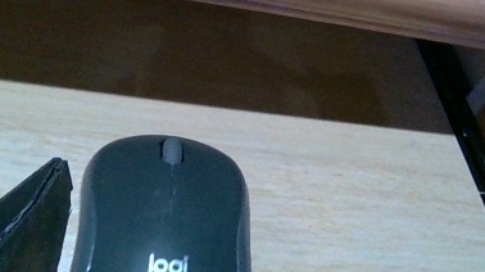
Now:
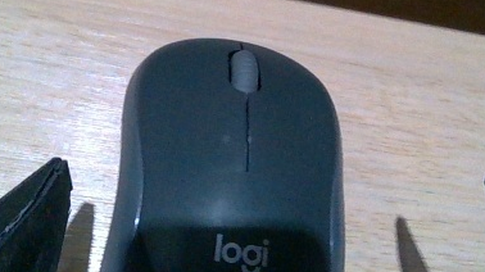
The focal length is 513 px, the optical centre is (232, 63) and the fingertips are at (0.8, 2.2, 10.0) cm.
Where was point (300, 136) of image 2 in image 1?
[213, 190]
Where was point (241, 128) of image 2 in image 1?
[169, 185]
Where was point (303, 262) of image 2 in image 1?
out of view
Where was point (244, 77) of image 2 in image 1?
[171, 154]
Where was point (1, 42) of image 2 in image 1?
out of view
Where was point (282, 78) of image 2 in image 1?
[201, 155]
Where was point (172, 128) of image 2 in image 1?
[116, 189]
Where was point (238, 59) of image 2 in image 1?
[167, 143]
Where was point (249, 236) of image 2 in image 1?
[173, 254]
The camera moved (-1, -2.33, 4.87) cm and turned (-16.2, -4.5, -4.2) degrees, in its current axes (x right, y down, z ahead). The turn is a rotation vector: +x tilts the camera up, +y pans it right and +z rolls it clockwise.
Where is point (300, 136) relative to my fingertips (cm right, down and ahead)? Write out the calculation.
In image 1: (213, 190)
Lens distortion: small
Without the rotation = (213, 190) rotated by (16.2, 4.5, 4.2) degrees = (250, 42)
Parallax in y = 42 − 136 = -94 px
Pixels from centre = 42 − 63 = -21 px
Depth = (focal length × move down − pixels from centre × move ahead) ÷ parallax = (513 × (-2.33) − (-21) × 4.87) ÷ (-94) = (-1195.29 − (-102.27)) ÷ (-94) = -1093.02 ÷ (-94) = 11.6 cm
Right of the camera = (x − centre x) × depth ÷ focal length = (300 − 232) × 11.6 ÷ 513 = 1.5 cm
Down from the camera = (y − centre y) × depth ÷ focal length = (136 − 63) × 11.6 ÷ 513 = 1.7 cm
From the fingertips = (right, down, depth) − fingertips = (1.5, 1.7, 11.6) − (0.8, 2.2, 10.0) = (0.7, -0.5, 1.6) cm
Would closing now pinch that exact spot? no
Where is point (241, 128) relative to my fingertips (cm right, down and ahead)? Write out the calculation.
In image 1: (169, 185)
Lens distortion: small
Without the rotation = (169, 185) rotated by (16.2, 4.5, 4.2) degrees = (208, 34)
Parallax in y = 34 − 128 = -94 px
Pixels from centre = 34 − 63 = -29 px
Depth = (focal length × move down − pixels from centre × move ahead) ÷ parallax = (513 × (-2.33) − (-29) × 4.87) ÷ (-94) = (-1195.29 − (-141.23)) ÷ (-94) = -1054.06 ÷ (-94) = 11.2 cm
Right of the camera = (x − centre x) × depth ÷ focal length = (241 − 232) × 11.2 ÷ 513 = 0.2 cm
Down from the camera = (y − centre y) × depth ÷ focal length = (128 − 63) × 11.2 ÷ 513 = 1.4 cm
From the fingertips = (right, down, depth) − fingertips = (0.2, 1.4, 11.2) − (0.8, 2.2, 10.0) = (-0.6, -0.8, 1.2) cm
Would closing now pinch that exact spot? no
